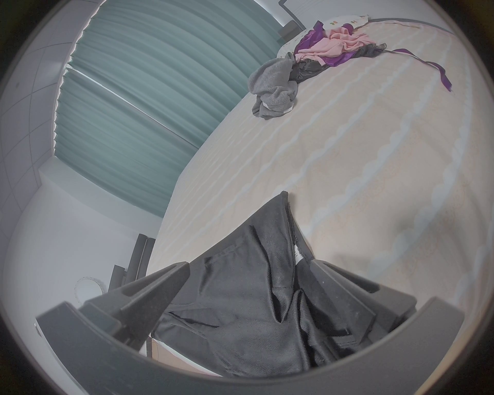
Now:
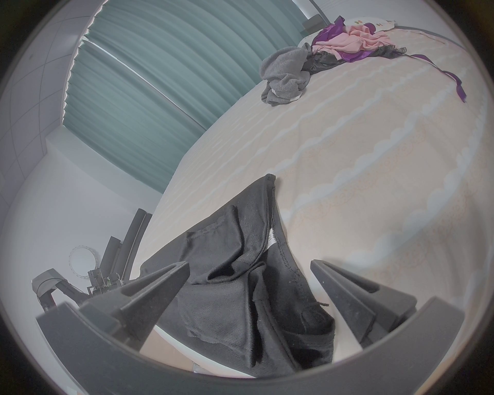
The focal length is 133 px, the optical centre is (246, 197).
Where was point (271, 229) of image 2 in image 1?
[295, 245]
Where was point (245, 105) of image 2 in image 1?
[235, 120]
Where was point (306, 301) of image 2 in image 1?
hidden
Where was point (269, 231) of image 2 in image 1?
[294, 248]
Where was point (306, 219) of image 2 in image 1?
[327, 231]
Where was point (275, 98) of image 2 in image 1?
[268, 112]
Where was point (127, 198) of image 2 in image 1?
[127, 225]
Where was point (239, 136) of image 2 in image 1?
[237, 153]
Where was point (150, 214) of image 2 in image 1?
[152, 239]
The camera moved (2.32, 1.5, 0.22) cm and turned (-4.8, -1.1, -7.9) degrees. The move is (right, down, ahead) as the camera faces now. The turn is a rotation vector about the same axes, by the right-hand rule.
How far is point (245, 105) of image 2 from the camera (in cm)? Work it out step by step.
In image 1: (235, 120)
Lens distortion: too large to triangulate
Depth ≈ 63.1 cm
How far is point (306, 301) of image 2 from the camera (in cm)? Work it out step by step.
In image 1: hidden, so can't triangulate
Depth ≈ 7.8 cm
